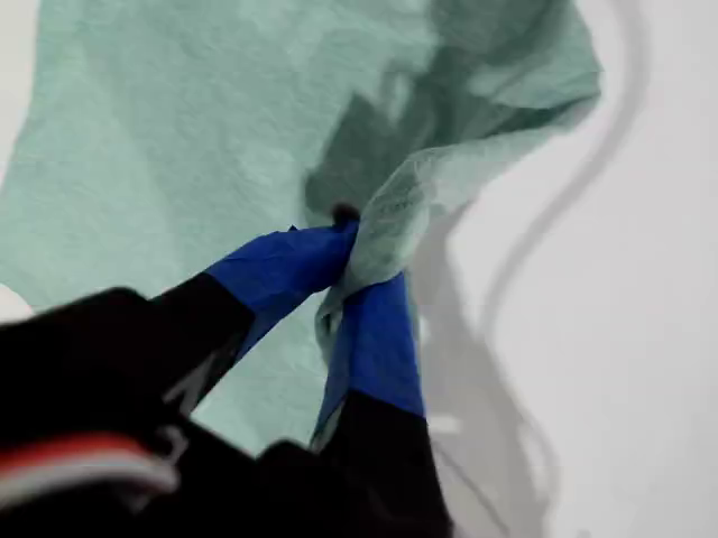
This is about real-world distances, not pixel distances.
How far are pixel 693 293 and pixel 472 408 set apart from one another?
0.354ft

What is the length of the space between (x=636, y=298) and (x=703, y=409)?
5.4 cm

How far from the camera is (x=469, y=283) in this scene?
251 millimetres

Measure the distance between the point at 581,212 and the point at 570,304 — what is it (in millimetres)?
40

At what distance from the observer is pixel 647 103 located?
8.23 inches

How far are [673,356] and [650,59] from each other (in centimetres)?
11.8

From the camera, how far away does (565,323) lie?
9.44 inches

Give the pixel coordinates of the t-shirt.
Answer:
(201, 135)

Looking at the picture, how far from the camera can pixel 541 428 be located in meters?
0.257

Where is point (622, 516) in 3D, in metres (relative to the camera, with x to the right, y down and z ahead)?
(0.122, 0.113, 0.254)

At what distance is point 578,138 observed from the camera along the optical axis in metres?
0.220

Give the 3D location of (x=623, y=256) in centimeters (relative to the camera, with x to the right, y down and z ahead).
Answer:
(10.8, -0.5, 22.5)

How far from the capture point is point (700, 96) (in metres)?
0.202

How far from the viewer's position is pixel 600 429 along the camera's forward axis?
247mm

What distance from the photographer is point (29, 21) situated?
30.8 cm
